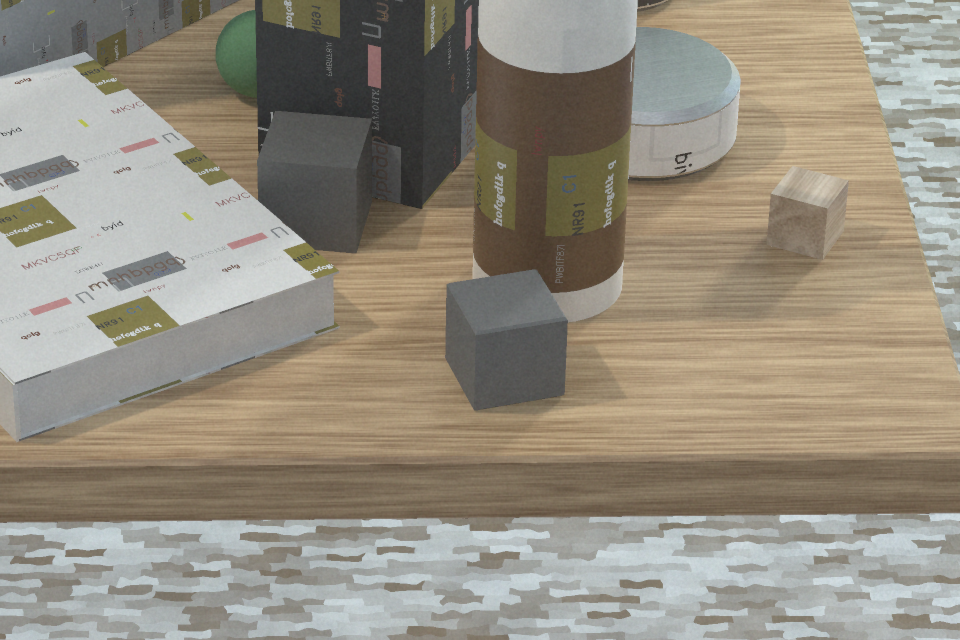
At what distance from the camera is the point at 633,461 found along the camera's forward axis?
1218 millimetres

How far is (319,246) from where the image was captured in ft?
4.376

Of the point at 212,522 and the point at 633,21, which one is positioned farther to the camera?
the point at 212,522

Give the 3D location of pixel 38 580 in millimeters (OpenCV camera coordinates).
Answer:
(-366, 216, 2619)

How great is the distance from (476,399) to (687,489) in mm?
89

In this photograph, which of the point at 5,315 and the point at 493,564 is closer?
the point at 5,315

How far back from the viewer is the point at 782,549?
267.5 centimetres

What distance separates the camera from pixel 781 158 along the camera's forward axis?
140.6cm

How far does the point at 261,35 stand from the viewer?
1.349 m

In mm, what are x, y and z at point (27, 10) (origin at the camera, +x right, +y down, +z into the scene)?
(-201, -138, 1407)

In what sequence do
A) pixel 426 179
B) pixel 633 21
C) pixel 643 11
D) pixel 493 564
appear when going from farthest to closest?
pixel 493 564 > pixel 643 11 > pixel 426 179 > pixel 633 21

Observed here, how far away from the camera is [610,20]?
1223mm

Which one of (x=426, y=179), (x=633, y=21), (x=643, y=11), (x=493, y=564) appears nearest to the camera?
(x=633, y=21)

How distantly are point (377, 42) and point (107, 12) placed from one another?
178mm

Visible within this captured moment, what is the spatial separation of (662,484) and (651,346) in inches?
3.03

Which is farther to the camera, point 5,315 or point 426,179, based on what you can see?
point 426,179

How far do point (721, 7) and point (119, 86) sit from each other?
0.309 m

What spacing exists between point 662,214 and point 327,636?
1.256m

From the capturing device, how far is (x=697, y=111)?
137.3 cm

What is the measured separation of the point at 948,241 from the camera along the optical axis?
3087 mm

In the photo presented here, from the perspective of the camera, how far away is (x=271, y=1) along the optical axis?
1338 mm

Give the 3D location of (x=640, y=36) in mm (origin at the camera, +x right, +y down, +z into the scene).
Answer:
(72, -128, 1424)

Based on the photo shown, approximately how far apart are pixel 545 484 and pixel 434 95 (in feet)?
0.673
